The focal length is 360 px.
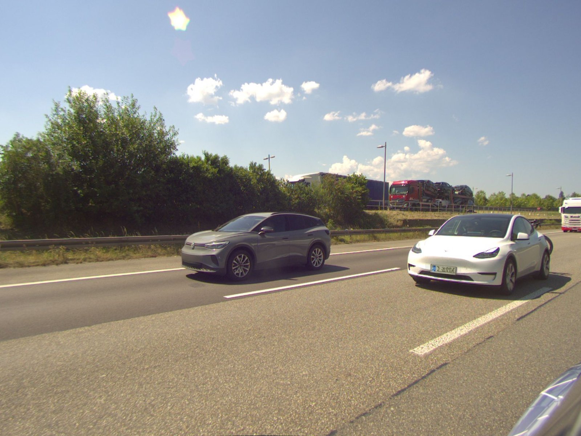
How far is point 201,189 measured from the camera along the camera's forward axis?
19010 millimetres

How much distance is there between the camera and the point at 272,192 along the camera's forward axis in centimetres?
2189

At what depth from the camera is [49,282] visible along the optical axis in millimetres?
7590

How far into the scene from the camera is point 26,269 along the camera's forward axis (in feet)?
31.5

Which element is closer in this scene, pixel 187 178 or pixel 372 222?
pixel 187 178

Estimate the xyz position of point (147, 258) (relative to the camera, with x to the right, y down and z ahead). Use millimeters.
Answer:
(-5046, 1368, 12422)

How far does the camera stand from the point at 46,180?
12644 millimetres

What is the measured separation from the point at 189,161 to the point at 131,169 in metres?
3.60

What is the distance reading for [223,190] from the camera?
64.8 ft

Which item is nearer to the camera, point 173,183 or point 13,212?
point 13,212

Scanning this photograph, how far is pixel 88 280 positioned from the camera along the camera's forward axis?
806 cm

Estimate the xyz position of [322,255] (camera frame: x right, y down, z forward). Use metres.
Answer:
(0.91, 1.05, 10.60)

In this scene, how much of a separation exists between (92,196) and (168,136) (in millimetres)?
4287

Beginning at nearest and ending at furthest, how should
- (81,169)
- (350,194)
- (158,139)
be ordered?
(81,169) < (158,139) < (350,194)

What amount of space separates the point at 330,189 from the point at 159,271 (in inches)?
740

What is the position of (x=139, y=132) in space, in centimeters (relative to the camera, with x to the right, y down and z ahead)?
(-715, -392, 1658)

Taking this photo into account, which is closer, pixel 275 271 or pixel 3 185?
pixel 275 271

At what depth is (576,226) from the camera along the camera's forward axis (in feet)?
139

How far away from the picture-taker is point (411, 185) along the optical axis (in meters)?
41.5

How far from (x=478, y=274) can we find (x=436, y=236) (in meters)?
1.50

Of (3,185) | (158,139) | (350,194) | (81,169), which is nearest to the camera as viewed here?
(3,185)

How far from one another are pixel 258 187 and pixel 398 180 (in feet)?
83.8

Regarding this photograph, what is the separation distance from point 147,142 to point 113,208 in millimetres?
3341
